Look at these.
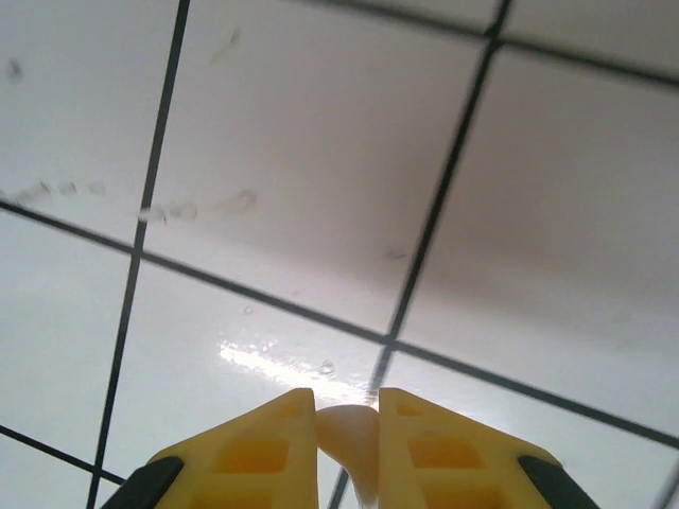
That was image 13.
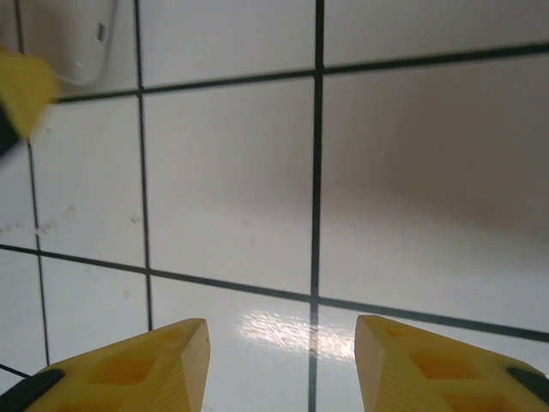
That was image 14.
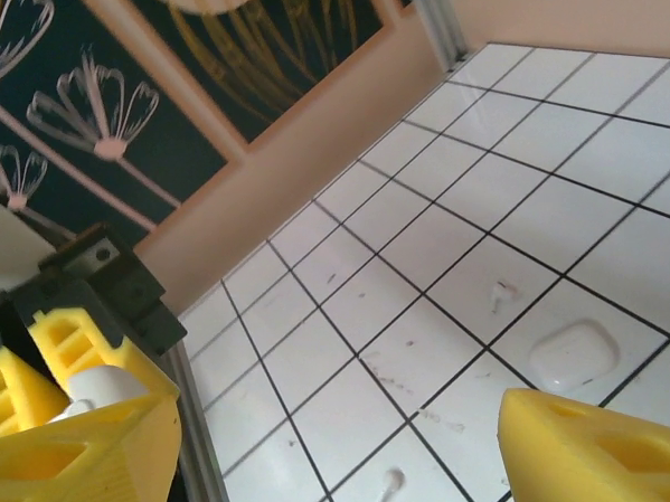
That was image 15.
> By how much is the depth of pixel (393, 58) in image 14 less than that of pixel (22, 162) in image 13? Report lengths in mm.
29 mm.
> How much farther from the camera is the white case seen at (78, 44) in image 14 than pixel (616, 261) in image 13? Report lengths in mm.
70 mm.
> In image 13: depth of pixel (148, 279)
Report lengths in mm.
158 mm.
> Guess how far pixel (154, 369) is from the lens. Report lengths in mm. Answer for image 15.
153 mm.
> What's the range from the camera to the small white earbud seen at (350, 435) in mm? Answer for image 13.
92 mm.
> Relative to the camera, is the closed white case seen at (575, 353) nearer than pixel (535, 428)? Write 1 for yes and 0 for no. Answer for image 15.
0
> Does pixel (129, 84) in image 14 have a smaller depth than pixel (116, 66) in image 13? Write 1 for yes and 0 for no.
0
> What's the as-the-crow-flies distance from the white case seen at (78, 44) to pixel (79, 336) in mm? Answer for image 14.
186 mm.
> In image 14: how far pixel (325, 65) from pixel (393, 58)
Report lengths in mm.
27 mm.
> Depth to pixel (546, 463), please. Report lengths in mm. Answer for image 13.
60 mm.
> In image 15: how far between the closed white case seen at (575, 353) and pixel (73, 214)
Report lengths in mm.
667 mm.
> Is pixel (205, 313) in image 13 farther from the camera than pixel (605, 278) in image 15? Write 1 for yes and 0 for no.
0
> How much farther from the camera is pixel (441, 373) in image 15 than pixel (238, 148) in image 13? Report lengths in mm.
279 mm.
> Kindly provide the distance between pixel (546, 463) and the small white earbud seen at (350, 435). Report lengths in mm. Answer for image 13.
43 mm.
